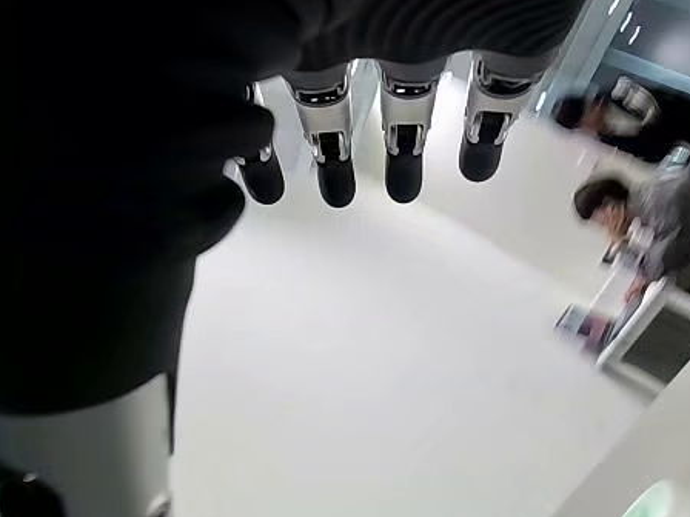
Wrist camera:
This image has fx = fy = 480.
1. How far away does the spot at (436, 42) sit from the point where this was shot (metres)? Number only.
0.084
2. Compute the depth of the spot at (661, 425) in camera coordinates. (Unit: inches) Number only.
18.6
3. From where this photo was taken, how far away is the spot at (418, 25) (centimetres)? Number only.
8.0
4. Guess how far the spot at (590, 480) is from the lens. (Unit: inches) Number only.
22.9
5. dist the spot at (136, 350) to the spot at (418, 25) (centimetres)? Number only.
6.5
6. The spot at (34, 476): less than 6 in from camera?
yes
